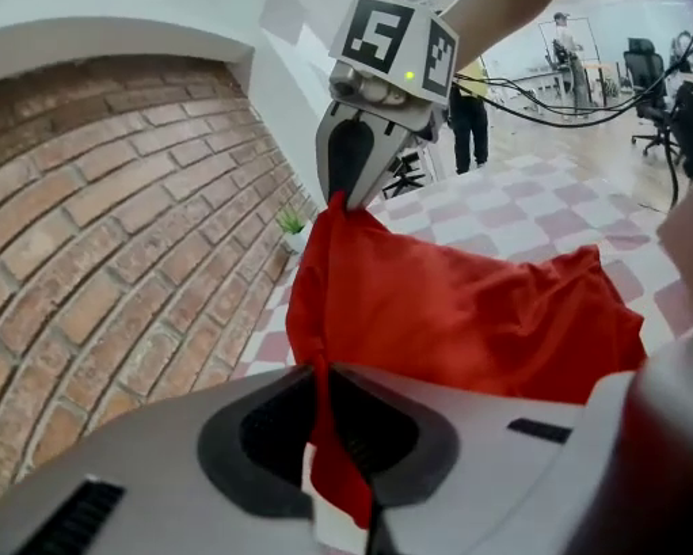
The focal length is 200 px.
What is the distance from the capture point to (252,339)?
0.396m

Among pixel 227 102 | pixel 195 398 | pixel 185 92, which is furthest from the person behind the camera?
pixel 227 102

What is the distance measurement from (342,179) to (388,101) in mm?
86

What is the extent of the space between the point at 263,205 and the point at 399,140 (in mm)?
494

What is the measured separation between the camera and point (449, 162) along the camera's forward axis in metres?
2.426

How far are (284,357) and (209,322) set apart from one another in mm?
158

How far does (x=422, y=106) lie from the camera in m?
0.130

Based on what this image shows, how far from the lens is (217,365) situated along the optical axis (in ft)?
1.057

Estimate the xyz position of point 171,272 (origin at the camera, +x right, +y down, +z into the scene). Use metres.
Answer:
(-0.300, -0.006, 0.279)

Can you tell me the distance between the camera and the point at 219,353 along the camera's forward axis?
33.2 centimetres

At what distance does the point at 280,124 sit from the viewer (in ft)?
2.071

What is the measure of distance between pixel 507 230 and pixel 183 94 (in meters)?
0.793

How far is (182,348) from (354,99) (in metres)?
0.419

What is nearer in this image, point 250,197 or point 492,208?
point 492,208

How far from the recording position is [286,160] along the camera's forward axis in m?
0.718

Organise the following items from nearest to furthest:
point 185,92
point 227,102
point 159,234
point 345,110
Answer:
point 345,110 < point 159,234 < point 185,92 < point 227,102

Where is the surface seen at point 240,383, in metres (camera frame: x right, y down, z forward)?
(-0.045, 0.048, 0.078)

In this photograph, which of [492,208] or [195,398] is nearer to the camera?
[195,398]

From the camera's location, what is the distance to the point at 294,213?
69.0 centimetres

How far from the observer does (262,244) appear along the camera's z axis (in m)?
0.509

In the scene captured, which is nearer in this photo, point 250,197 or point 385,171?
point 385,171

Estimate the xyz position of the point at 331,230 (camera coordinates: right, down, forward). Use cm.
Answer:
(-1.4, -4.5, 19.0)

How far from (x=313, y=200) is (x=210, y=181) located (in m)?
0.507
